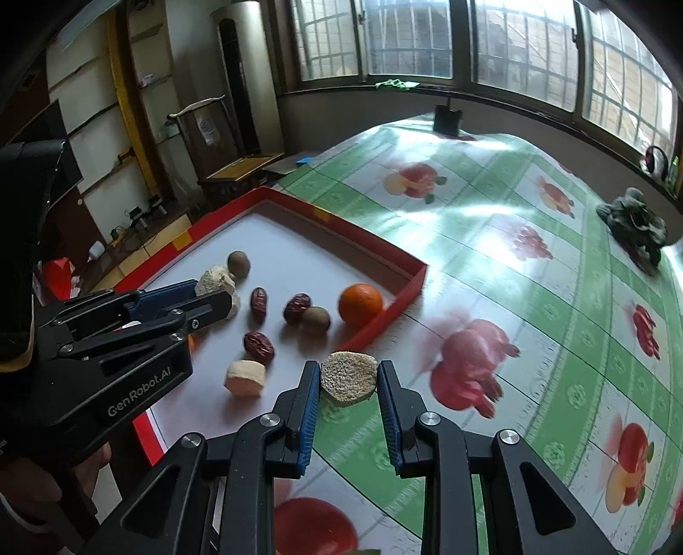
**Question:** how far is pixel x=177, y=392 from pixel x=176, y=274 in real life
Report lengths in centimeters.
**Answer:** 16 centimeters

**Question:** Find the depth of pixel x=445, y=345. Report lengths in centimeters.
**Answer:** 19 centimeters

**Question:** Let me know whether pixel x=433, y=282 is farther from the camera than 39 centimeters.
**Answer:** no

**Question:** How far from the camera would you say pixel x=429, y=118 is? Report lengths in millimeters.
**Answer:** 468 millimeters

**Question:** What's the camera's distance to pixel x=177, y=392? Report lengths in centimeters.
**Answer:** 18 centimeters

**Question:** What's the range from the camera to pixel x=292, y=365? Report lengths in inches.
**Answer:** 8 inches

